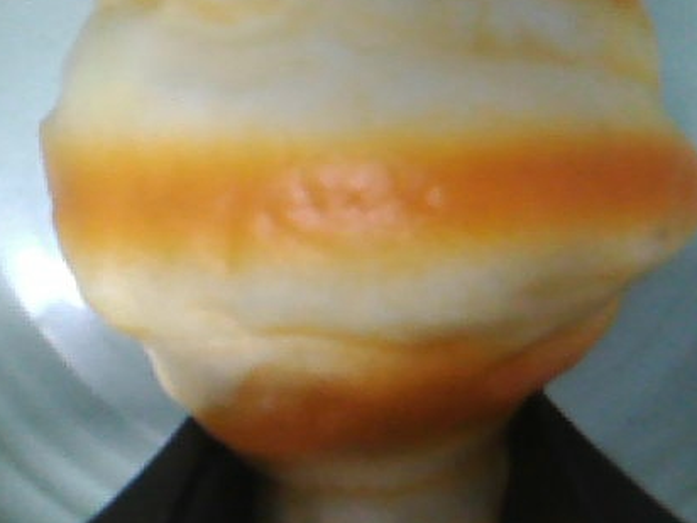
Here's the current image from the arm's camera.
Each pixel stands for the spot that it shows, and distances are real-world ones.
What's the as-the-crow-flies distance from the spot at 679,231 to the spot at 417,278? I get 3.3 centimetres.
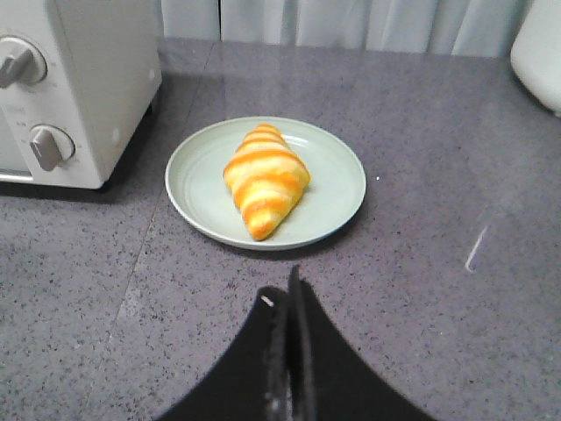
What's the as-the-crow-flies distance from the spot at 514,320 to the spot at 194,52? I get 56.2 centimetres.
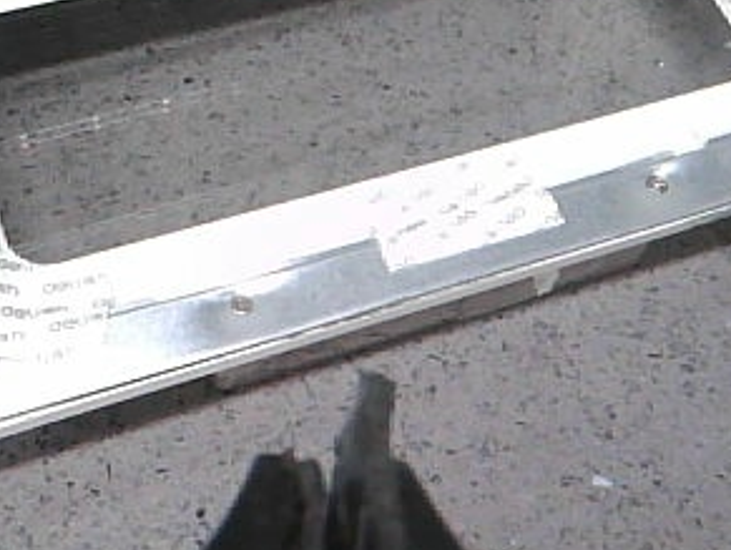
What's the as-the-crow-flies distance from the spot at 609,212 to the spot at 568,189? I get 1.2 centimetres.
